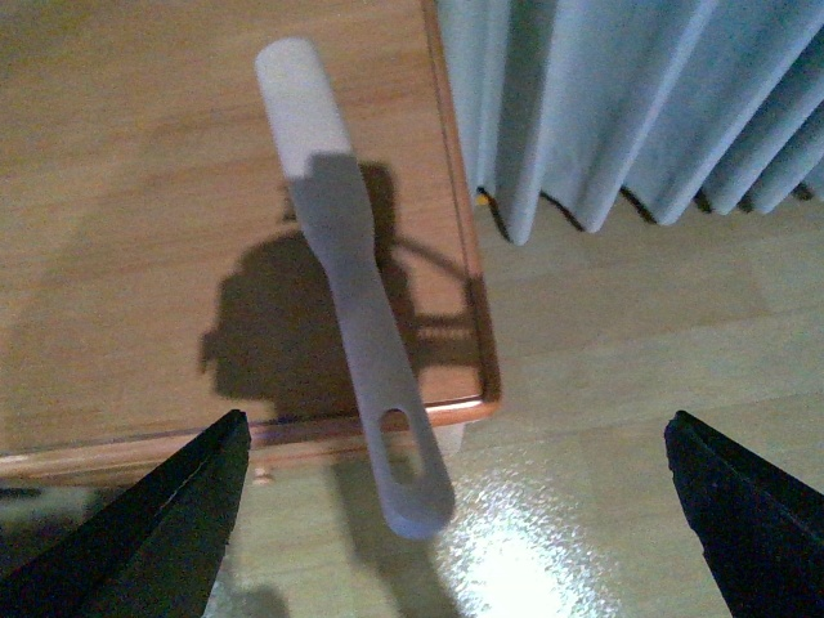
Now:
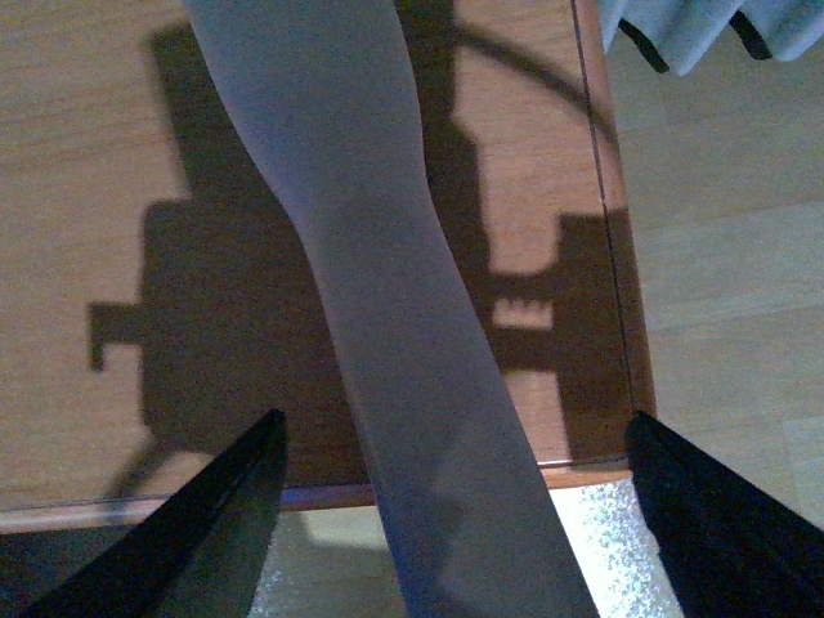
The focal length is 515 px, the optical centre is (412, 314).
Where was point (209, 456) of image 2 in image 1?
[253, 408]
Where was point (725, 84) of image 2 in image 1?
[629, 240]
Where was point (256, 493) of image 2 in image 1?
on the gripper
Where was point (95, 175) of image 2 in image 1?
[206, 267]
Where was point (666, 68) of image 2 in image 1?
[583, 229]
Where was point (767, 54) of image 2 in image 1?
[654, 220]
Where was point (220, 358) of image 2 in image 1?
[264, 356]
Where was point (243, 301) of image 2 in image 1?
[278, 327]
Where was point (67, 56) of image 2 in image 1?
[198, 212]
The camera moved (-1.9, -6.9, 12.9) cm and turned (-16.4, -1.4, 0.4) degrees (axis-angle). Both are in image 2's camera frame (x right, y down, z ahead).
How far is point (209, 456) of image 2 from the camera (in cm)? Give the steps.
In image 1: (253, 408)
Lens distortion: small
With the camera's turn undone = (253, 408) rotated by (16.4, 1.4, -0.4) degrees = (269, 260)
Shift in y = 260 - 456 = -196 px
Pixels from centre = 260 - 314 = -54 px
Depth = (focal length × move down - pixels from centre × move ahead) / shift = (515 × (-6.9) - (-54) × 12.9) / (-196) = (-3553.5 - (-696.6)) / (-196) = -2856.9 / (-196) = 14.6 cm
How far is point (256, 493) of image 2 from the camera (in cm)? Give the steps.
In image 1: it moves with the camera, so can't triangulate
Depth by eye ≈ 8.6 cm
